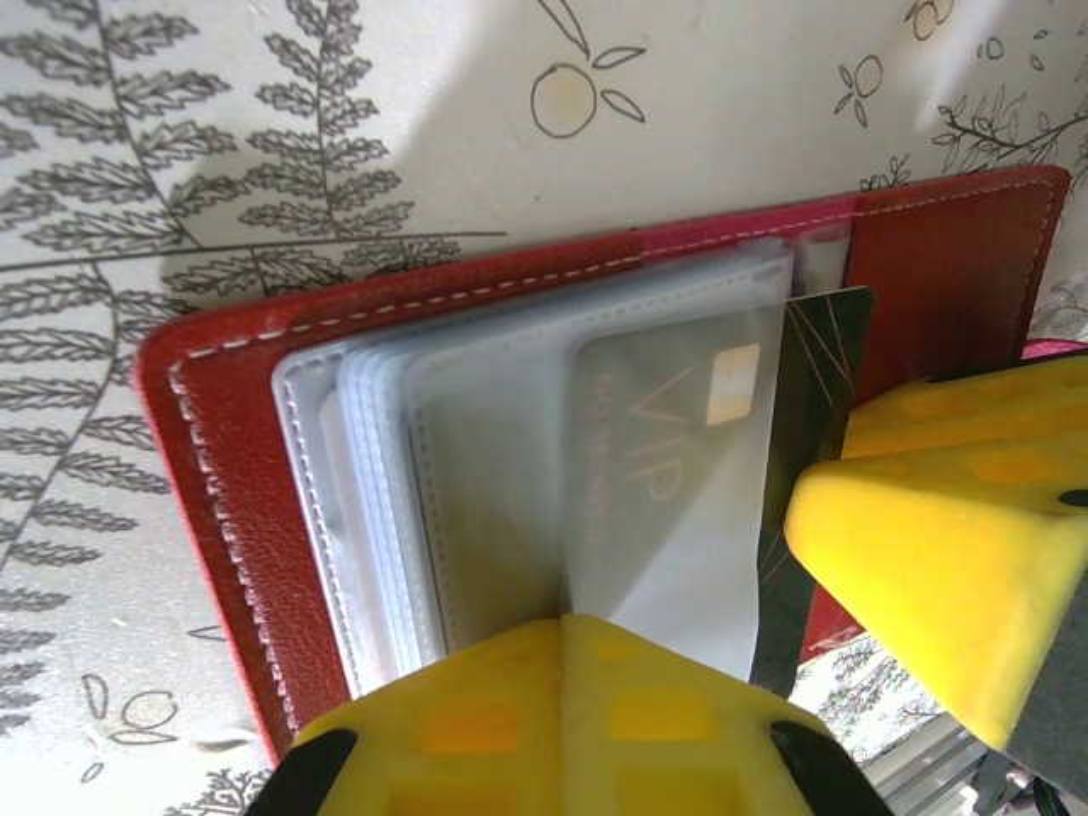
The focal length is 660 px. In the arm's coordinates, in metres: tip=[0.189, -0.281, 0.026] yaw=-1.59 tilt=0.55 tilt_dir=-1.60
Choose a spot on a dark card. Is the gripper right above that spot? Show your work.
Dark card: pixel (828, 373)
Where the gripper would land: (516, 596)
Error right in the image ≈ 0.051 m
Error up in the image ≈ 0.030 m
Image right, in the arm's axes = (cos(yaw), sin(yaw)) = (cos(-1.59), sin(-1.59)) = (-0.019, -1.000)
Image up, in the arm's axes = (-sin(yaw), cos(yaw)) = (1.000, -0.019)
Move = error right × image right + error up × image up = 0.051 × (-0.019, -1.000) + 0.030 × (1.000, -0.019) = (0.029, -0.052) m
New position = tip + move = (0.189, -0.281) + (0.029, -0.052) = (0.218, -0.333) m
Distance to move = √(0.029² + (-0.052)²) = 0.060 m
Lined up (within 0.02 m)? 0.060 ≥ 0.02, so no
